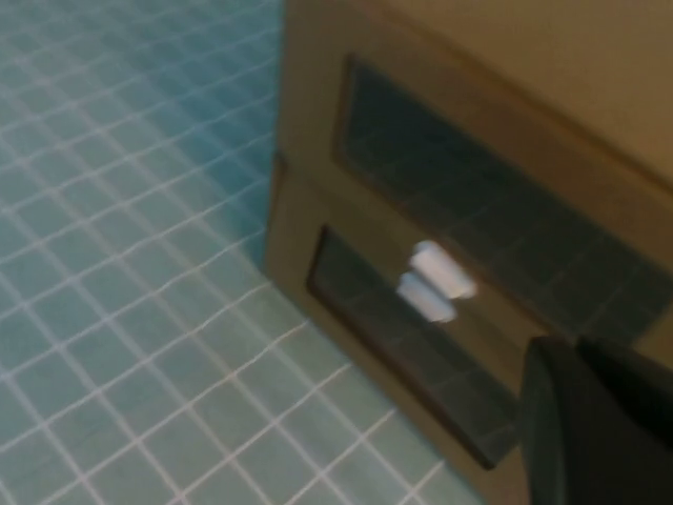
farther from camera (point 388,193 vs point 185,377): point 185,377
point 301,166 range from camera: 409 millimetres
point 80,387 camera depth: 446 millimetres
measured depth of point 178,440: 432 millimetres
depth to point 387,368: 452 millimetres
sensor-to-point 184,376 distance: 463 millimetres
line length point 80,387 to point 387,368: 215 millimetres
